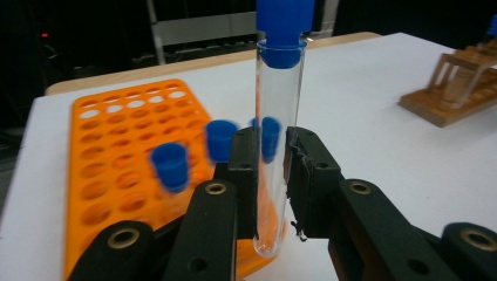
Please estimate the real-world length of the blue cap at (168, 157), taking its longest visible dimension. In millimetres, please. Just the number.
22
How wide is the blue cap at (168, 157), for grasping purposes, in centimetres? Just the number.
1.2
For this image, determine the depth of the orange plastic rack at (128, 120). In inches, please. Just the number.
9.7
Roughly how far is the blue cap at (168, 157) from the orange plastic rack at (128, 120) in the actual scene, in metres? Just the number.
0.163
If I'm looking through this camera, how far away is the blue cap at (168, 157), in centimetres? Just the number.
10.8
